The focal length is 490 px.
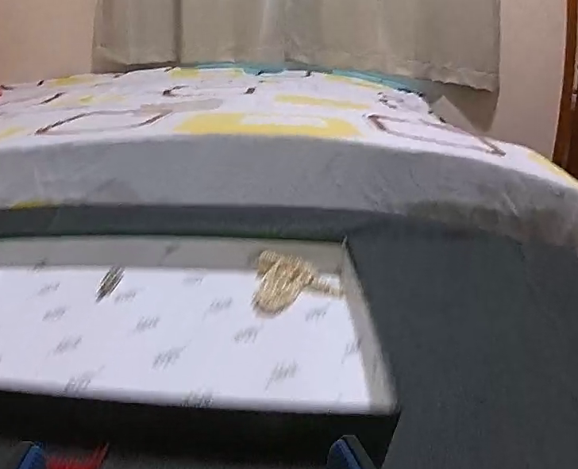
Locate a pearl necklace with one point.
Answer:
(286, 280)

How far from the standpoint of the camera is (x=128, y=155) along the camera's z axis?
626mm

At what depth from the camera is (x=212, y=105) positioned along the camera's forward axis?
91.9 centimetres

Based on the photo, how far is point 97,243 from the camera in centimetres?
40.7

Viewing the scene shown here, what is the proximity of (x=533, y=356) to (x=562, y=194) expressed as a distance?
0.372 meters

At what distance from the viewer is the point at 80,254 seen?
1.337ft

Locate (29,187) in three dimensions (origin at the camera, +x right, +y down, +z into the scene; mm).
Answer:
(-365, -79, 629)

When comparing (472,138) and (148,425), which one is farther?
(472,138)

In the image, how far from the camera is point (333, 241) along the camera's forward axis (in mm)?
416

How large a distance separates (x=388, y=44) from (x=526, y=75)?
0.667 meters

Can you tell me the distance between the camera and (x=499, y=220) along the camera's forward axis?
62.4cm

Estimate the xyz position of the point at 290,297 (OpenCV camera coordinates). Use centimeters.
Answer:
(0.2, 4.8, 37.7)

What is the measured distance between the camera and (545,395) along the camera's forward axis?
29.7 cm

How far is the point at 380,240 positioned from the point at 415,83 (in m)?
1.591

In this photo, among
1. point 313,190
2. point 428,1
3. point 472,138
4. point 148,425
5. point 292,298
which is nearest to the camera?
point 148,425

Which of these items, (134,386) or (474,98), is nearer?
(134,386)

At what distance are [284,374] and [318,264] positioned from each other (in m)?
0.139

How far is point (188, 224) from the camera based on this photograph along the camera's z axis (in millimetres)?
546
